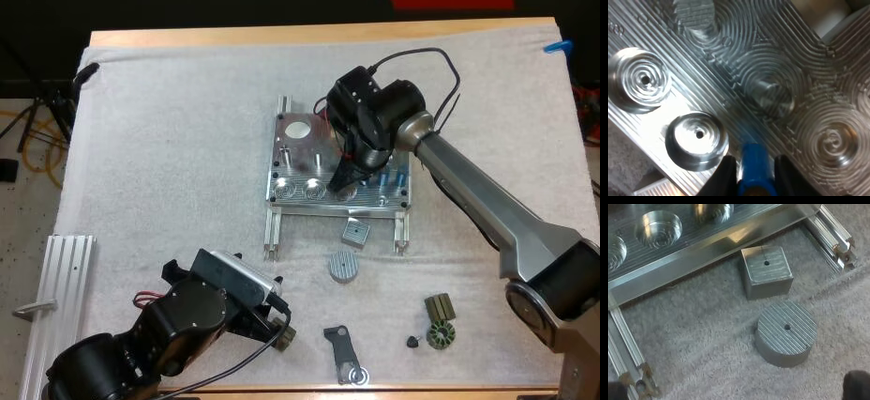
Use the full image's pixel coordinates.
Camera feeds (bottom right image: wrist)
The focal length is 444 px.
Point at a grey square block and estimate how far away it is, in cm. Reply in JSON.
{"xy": [767, 272], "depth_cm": 39.4}
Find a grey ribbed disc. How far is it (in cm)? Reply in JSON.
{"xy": [785, 332], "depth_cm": 36.5}
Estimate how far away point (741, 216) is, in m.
0.392
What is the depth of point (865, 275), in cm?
42.7
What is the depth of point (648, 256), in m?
0.369
